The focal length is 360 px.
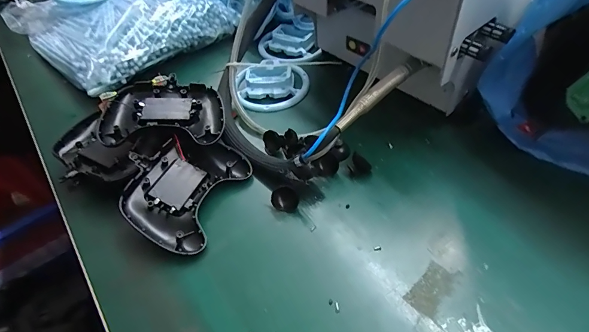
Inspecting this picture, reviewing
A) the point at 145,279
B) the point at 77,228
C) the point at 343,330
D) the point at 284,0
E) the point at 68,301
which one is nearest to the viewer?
the point at 343,330

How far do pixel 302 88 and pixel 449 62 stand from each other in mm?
197

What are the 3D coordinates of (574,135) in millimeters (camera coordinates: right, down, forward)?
(288, -32, 375)

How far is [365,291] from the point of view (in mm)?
296

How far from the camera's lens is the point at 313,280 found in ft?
1.006

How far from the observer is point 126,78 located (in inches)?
19.81

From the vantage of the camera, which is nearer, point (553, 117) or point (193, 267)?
point (193, 267)

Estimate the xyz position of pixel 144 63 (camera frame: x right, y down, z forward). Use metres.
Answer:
(-0.209, -0.143, 0.509)

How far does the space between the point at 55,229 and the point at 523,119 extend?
0.940 metres

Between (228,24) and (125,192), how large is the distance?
0.348m

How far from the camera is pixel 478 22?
0.331 metres

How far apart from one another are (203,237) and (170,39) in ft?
1.052

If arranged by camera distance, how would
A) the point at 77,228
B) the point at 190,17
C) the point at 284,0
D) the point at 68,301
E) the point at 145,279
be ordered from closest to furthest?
1. the point at 145,279
2. the point at 77,228
3. the point at 190,17
4. the point at 284,0
5. the point at 68,301

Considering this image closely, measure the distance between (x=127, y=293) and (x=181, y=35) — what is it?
364 mm

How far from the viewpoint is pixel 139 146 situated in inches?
16.01

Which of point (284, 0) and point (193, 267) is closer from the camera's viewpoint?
point (193, 267)

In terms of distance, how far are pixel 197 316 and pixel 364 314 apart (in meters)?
0.137

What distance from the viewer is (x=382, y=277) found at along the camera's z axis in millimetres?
303

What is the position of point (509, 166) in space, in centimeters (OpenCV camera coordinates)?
(22.3, 0.1, 37.9)

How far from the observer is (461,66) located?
1.168 feet

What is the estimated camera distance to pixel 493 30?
0.350m

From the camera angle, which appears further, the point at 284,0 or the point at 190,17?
the point at 284,0

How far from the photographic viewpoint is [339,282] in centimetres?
30.3
